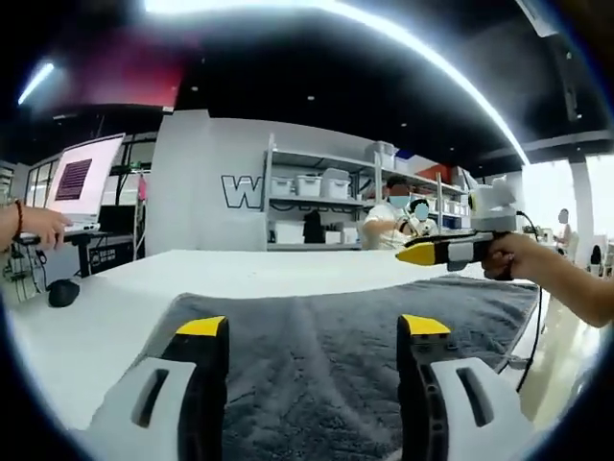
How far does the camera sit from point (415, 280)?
0.492 meters

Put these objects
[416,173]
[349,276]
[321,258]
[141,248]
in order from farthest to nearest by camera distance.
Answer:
1. [416,173]
2. [141,248]
3. [321,258]
4. [349,276]

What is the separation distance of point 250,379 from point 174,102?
0.598m

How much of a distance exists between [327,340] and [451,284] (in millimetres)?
397

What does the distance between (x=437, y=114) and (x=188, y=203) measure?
4057mm

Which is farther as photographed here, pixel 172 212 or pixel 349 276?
pixel 172 212

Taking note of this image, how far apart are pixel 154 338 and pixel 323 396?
19.7cm

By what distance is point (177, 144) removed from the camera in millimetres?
2199

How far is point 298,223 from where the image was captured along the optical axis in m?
2.676

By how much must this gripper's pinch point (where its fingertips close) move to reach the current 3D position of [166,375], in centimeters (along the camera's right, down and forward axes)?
(-5.1, 0.3, -7.8)

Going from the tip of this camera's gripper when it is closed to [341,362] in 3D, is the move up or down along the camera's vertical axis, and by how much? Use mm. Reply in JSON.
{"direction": "down", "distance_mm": 81}

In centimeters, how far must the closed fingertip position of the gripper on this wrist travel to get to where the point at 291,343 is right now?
11.7

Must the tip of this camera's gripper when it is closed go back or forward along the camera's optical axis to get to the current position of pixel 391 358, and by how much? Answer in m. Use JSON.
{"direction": "forward", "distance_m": 0.044}

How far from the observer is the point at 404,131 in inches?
122.92

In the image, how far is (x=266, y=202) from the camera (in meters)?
2.249

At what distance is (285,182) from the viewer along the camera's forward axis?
2.481 m

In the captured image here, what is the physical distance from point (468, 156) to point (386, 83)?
3.215 m

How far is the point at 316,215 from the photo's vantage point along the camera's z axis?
281.7cm

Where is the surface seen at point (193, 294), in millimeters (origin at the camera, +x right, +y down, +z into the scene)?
(-232, 126, 340)

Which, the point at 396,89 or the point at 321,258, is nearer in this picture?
the point at 321,258

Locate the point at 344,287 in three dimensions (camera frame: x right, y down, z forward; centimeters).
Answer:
(7.9, 13.2, 45.7)

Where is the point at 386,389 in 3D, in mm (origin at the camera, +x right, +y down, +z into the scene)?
(63, 132, 123)

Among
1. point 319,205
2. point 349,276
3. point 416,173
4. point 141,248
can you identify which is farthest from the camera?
point 416,173

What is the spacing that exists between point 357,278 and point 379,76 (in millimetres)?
2652

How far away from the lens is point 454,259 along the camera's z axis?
0.202 m

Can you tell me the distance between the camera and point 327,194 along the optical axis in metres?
2.539

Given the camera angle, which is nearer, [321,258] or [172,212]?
[321,258]
